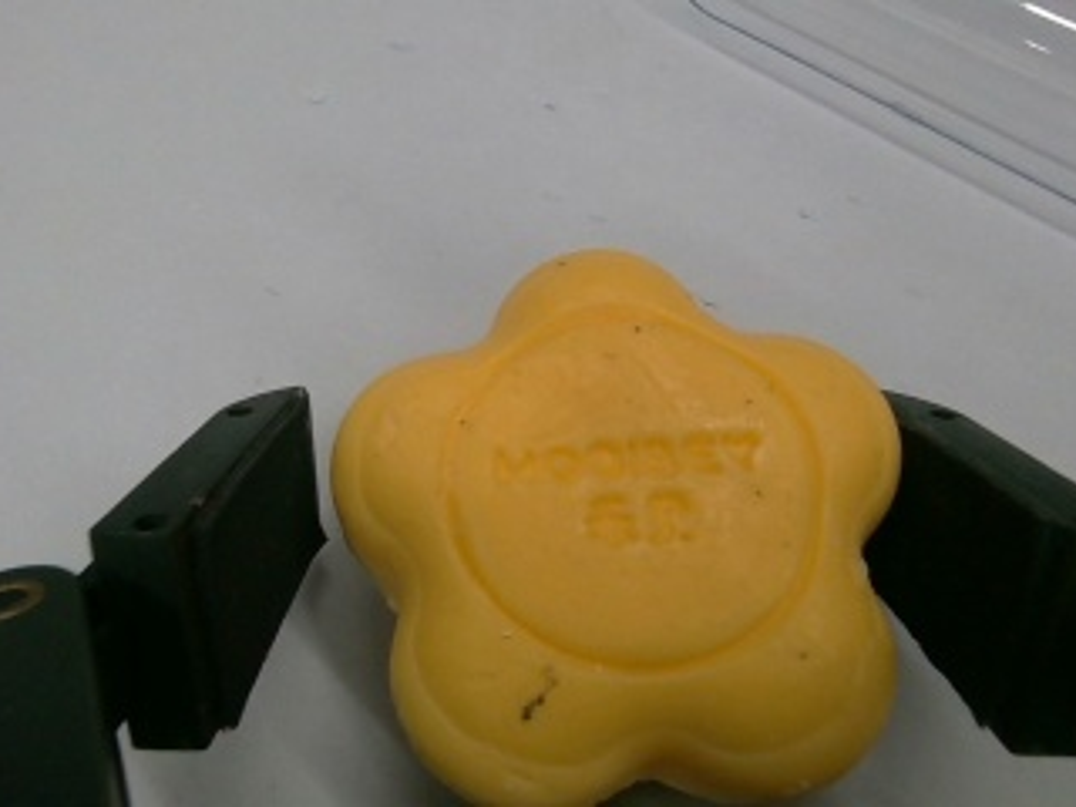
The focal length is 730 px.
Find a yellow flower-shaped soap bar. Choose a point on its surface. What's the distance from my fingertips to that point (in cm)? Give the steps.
Where the fingertips would meet: at (571, 445), depth ≈ 11.2 cm
Yellow flower-shaped soap bar: at (617, 475), depth ≈ 7.4 cm
Ahead = object depth − fingertip depth = 7.4 − 11.2 = -3.8 cm
Right of the fingertips ≈ 0.2 cm
Down from the fingertips ≈ 0.1 cm
Straight-line distance = √(ahead² + right² + down²) = √((-3.8)² + 0.2² + 0.1²) = 3.8 cm
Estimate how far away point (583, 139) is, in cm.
14.1
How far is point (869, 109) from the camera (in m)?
0.143
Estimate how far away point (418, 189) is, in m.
0.136
